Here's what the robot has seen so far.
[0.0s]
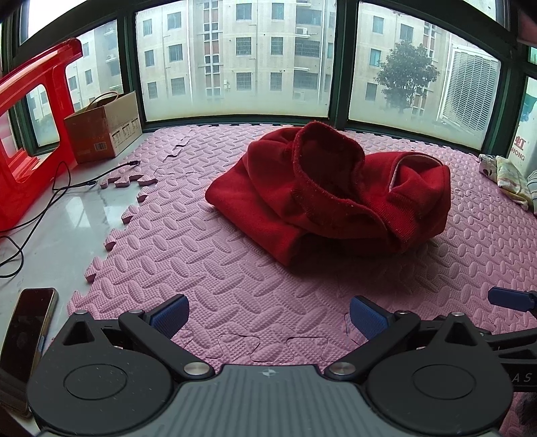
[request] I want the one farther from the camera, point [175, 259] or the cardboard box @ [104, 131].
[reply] The cardboard box @ [104, 131].
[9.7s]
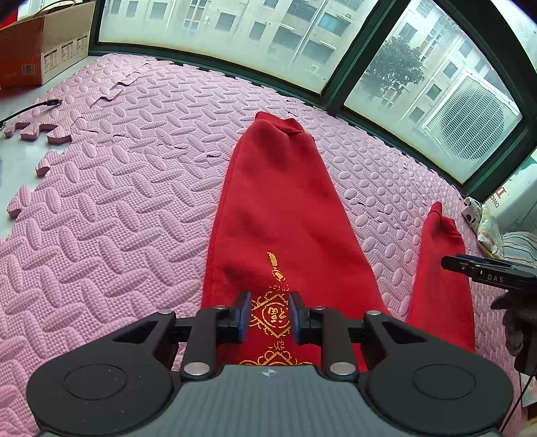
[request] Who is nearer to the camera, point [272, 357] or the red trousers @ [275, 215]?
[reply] Point [272, 357].
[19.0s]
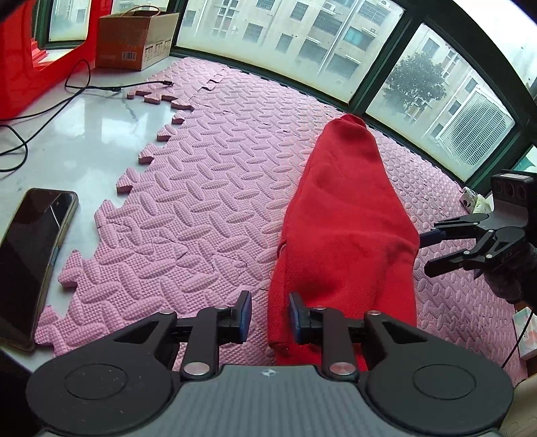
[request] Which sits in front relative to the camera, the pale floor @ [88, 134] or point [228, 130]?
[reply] The pale floor @ [88, 134].
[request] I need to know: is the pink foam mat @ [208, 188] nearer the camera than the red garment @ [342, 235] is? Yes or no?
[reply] No.
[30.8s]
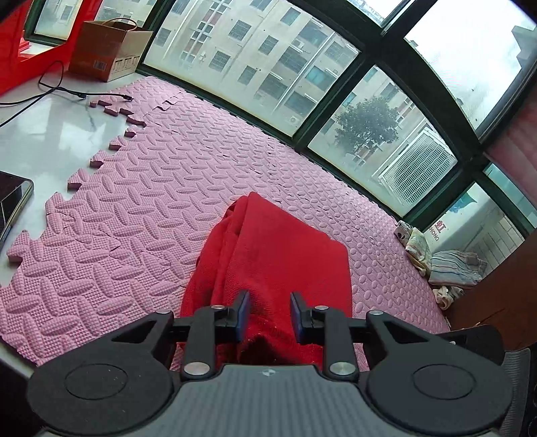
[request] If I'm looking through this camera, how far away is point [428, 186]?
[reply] 89.2 cm.
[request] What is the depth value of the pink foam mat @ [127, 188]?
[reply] 26.3 cm.
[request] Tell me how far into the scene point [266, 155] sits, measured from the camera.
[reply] 57.5 cm.
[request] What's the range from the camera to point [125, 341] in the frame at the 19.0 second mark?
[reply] 7.1 cm.
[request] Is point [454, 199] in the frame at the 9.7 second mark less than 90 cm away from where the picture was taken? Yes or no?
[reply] Yes.
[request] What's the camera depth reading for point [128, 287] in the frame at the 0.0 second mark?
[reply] 22.5 cm.
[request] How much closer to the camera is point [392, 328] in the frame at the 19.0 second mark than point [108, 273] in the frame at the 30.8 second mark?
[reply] 10.2 cm.
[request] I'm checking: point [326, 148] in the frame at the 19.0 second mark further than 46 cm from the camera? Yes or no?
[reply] No.
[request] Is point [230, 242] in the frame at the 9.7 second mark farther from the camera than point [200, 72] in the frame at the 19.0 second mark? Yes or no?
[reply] No.
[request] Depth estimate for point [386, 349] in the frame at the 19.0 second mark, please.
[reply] 6.5 cm.
